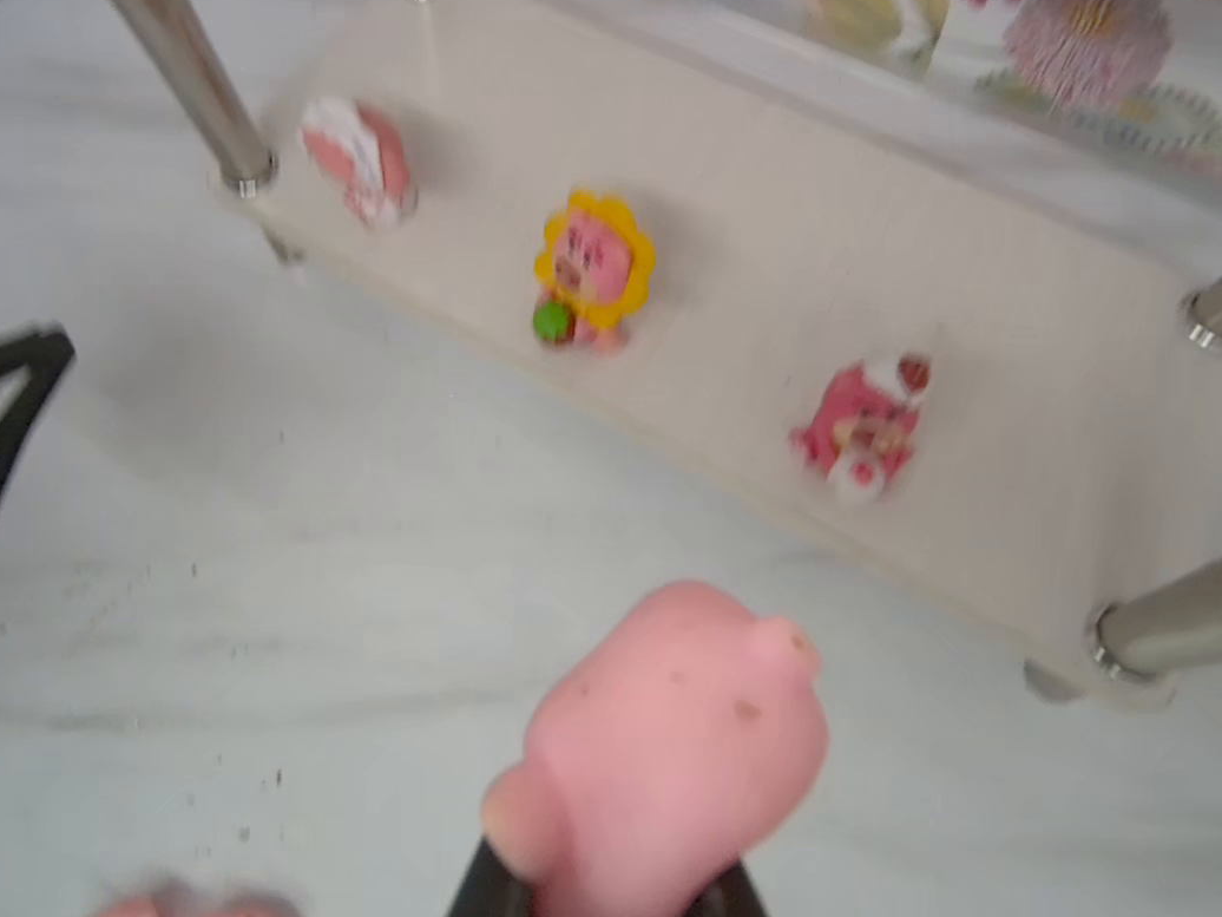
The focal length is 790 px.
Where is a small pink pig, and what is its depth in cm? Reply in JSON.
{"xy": [678, 738], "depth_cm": 8.0}
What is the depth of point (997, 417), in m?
0.35
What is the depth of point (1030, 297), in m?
0.38
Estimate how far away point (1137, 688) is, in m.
0.30
